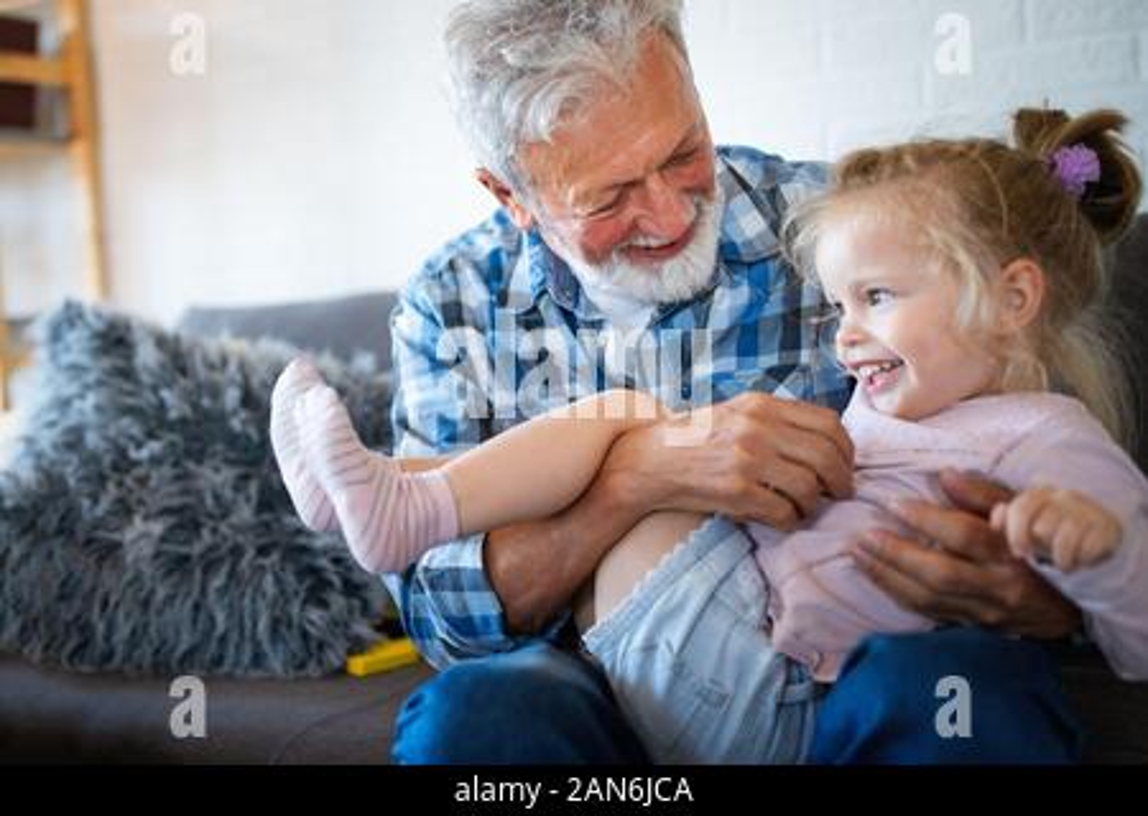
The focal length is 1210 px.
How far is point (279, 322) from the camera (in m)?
1.68
